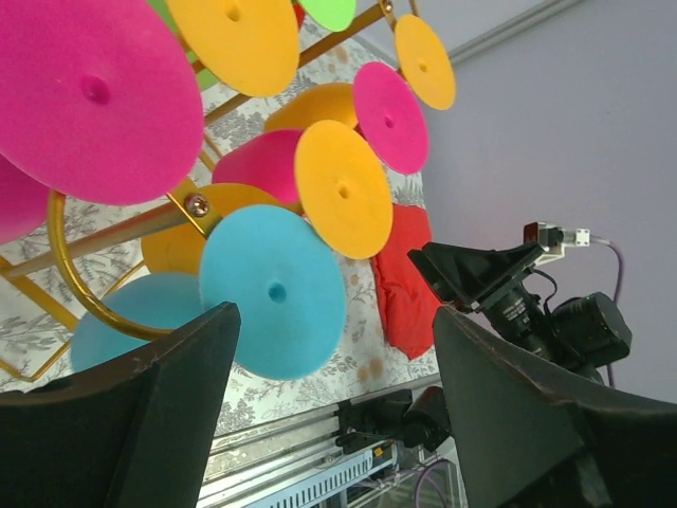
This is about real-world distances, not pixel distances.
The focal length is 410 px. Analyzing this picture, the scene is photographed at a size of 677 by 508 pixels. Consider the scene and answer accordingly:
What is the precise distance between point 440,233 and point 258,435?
0.651m

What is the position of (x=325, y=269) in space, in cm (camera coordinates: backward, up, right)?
(-19.4, -0.5, -0.7)

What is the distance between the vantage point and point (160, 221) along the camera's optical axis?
170 millimetres

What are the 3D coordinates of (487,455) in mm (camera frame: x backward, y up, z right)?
(-96, -46, 34)

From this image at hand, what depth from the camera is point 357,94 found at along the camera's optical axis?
244 millimetres

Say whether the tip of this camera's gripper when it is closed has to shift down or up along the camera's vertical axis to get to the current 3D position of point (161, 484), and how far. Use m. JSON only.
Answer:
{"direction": "down", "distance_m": 0.030}

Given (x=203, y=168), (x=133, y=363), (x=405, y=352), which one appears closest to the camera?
(x=133, y=363)

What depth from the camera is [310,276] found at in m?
0.187

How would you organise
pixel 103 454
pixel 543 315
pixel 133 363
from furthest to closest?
pixel 543 315 → pixel 133 363 → pixel 103 454

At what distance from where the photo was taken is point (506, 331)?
0.486 m

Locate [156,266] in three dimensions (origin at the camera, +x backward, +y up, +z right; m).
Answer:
(-0.283, -0.004, -0.128)

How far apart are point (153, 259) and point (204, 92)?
1.189 feet

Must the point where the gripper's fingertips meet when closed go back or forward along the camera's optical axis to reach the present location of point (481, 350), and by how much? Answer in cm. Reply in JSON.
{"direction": "back", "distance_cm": 4.9}

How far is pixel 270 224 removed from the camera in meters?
0.178

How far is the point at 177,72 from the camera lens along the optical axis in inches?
5.84

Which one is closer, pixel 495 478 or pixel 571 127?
pixel 495 478

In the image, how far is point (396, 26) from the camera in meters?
0.291

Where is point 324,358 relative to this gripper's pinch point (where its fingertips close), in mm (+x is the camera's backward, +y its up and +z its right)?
(-27, -24, -3)

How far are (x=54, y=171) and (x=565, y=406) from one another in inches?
5.27

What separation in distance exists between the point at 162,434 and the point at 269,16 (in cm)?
17.8

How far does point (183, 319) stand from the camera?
0.681 ft

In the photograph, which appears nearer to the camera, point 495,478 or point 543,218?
point 495,478

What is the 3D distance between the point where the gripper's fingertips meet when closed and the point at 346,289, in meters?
0.564

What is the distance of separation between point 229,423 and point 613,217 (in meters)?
0.750

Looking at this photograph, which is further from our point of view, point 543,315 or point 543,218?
point 543,218

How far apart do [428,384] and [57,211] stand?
2.723ft

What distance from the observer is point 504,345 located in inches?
4.08
